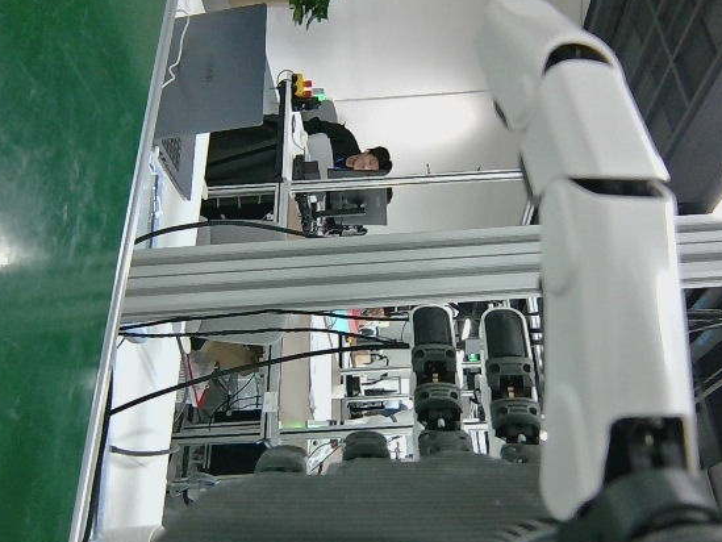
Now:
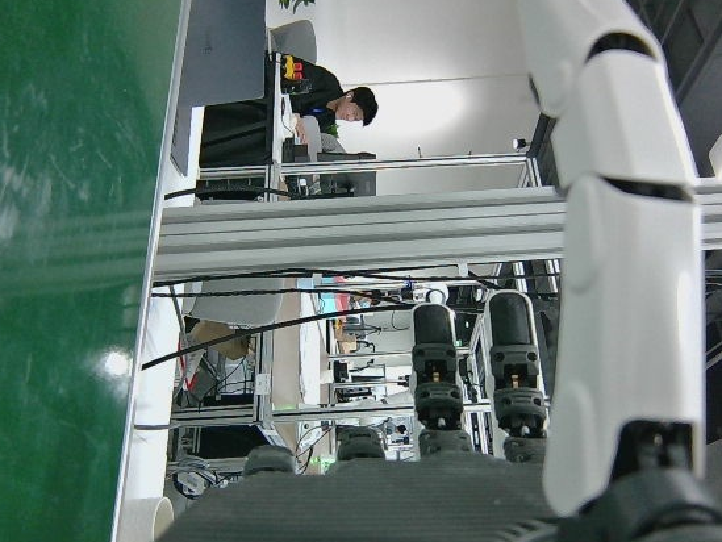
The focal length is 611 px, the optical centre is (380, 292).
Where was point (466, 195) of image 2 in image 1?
[447, 235]
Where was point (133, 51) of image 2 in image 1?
[98, 113]
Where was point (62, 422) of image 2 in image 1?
[6, 498]
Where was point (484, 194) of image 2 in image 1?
[466, 233]
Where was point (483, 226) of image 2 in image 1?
[464, 267]
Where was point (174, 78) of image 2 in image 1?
[148, 129]
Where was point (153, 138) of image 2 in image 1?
[121, 194]
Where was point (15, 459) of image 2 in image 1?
out of view
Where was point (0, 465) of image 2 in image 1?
out of view
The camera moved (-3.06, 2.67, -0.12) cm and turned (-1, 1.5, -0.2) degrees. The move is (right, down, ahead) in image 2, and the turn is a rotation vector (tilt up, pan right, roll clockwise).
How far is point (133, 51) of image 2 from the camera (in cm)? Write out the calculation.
Match in image 1: (98, 113)
Lens distortion: small
Without the rotation = (98, 113) rotated by (1, -1.5, 0.2) degrees = (77, 98)
Disparity in x = 77 - 133 = -56 px
Pixels from centre = 77 - 380 = -303 px
Depth = (focal length * move right - pixels from centre * move ahead) / disparity = (611 * (-3.06) - (-303) * (-0.12)) / (-56) = (-1869.66 - 36.36) / (-56) = -1906.02 / (-56) = 34.0 cm
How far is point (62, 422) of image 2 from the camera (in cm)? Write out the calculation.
Match in image 1: (6, 498)
Lens distortion: small
Without the rotation = (6, 498) rotated by (1, -1.5, 0.2) degrees = (-15, 488)
Disparity in x = -15 - 62 = -77 px
Pixels from centre = -15 - 380 = -395 px
Depth = (focal length * move right - pixels from centre * move ahead) / disparity = (611 * (-3.06) - (-395) * (-0.12)) / (-77) = (-1869.66 - 47.4) / (-77) = -1917.06 / (-77) = 24.9 cm
